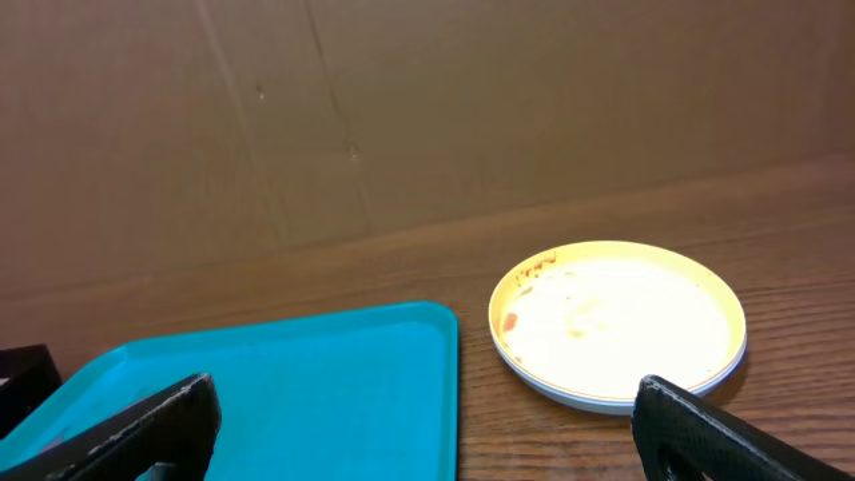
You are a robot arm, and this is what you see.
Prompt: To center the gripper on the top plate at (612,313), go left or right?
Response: right

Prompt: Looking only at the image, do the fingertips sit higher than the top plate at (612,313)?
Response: no

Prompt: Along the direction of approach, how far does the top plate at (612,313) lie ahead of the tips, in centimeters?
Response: 22.8 cm

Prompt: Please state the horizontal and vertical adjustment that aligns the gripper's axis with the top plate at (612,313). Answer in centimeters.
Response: right 15.4 cm, down 13.3 cm

